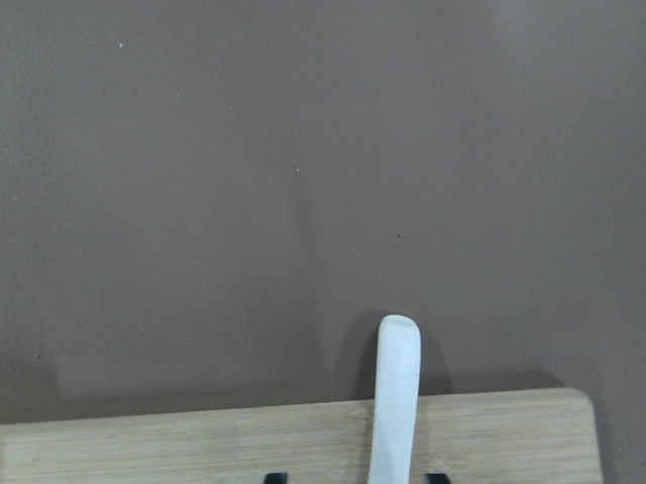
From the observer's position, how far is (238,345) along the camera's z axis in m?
0.21

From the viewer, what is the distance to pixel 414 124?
0.22 m

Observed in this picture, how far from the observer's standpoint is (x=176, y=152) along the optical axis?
0.22 m

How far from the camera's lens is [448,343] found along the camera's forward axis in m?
0.21

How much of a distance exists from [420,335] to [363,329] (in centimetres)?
2.5

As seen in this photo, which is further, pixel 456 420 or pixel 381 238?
pixel 381 238

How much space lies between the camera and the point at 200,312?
0.683 feet

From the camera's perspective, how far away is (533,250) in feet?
0.69

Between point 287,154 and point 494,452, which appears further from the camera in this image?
point 287,154

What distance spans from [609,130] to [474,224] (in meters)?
0.08

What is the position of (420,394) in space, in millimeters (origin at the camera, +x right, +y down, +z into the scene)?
(42, 65, 203)

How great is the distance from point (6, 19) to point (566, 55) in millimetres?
268

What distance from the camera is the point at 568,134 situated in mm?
215

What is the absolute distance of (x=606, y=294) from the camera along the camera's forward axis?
0.680 ft

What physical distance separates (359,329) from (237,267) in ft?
0.20

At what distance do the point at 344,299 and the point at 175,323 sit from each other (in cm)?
7.6

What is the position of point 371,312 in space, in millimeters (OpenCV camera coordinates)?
(21, 30, 207)

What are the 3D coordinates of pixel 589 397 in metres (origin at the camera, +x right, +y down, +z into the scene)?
(0.115, 0.066, 0.202)

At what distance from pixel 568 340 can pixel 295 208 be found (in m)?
0.13

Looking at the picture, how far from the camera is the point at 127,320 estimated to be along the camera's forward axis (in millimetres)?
208
